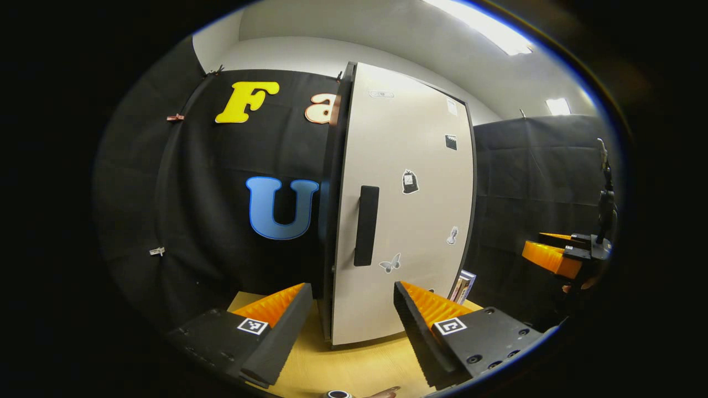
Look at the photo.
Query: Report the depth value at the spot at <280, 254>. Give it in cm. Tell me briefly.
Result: 73.2cm, roughly.
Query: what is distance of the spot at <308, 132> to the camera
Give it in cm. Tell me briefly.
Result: The depth is 77.4cm.
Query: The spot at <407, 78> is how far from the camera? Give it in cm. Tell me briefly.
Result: The camera is 33.5cm from the spot at <407, 78>.
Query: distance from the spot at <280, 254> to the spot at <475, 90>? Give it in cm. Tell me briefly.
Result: 244.8cm
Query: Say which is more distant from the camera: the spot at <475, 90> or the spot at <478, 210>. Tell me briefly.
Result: It's the spot at <475, 90>.
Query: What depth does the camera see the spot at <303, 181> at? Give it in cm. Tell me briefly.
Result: The depth is 77.1cm.
